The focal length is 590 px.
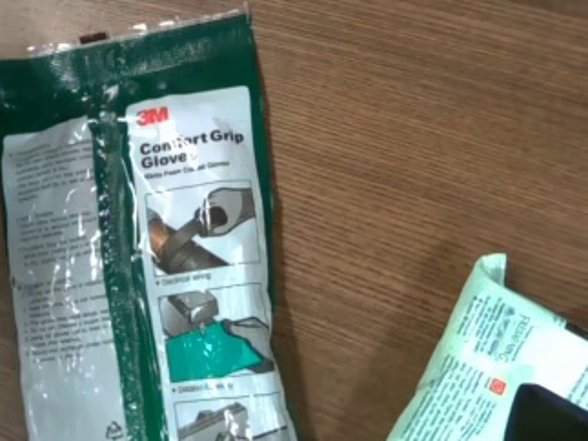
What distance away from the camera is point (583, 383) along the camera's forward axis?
0.236 meters

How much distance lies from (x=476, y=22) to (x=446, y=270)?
0.382ft

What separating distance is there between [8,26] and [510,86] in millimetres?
258

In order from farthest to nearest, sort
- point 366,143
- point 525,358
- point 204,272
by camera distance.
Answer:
point 366,143 > point 204,272 > point 525,358

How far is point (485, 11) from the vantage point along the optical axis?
284 mm

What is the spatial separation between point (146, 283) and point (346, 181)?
0.104 metres

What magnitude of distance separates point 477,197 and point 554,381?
0.272 ft

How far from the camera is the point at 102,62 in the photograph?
28.5 cm

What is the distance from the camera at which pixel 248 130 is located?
0.278 meters

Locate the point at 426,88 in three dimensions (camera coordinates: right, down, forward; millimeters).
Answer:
(61, -62, 283)

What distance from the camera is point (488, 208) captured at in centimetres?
27.7

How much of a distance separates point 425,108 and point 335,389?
0.135 m

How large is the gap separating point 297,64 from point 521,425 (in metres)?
0.221

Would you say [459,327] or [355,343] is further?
[355,343]

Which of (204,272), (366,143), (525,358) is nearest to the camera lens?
(525,358)

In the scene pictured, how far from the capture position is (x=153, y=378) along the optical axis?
0.259 meters

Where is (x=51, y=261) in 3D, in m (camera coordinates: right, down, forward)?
(-0.116, 0.020, 0.271)

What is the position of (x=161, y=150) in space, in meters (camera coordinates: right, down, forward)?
(-0.063, -0.033, 0.271)

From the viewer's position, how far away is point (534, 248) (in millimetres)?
274

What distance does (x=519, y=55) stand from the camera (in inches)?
11.09

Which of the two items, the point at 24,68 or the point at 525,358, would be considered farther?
the point at 24,68

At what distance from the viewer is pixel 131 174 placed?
0.888 feet

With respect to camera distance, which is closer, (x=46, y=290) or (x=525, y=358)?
(x=525, y=358)
